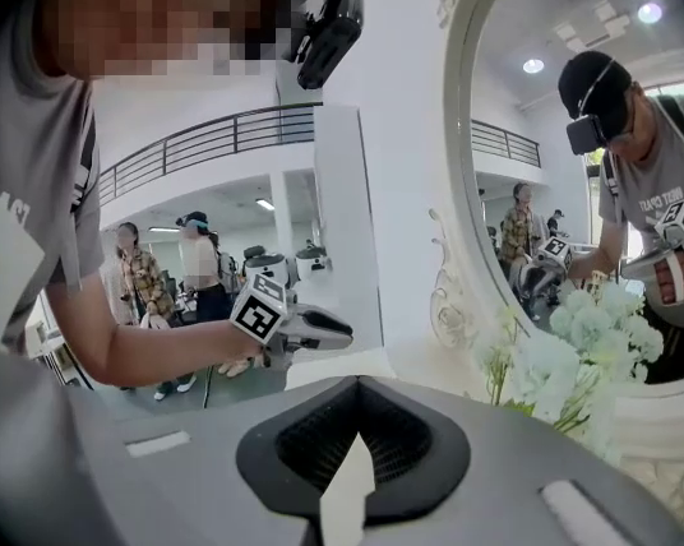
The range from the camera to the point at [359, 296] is 113.9 cm.
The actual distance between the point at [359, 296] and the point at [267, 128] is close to 368.8 cm.
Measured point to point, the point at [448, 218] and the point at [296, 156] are 341.2 cm apart.
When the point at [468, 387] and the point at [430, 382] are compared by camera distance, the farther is the point at [430, 382].
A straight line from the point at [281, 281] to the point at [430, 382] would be 239.4 cm long.
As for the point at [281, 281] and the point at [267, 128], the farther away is the point at [267, 128].
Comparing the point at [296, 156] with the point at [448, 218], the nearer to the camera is the point at [448, 218].
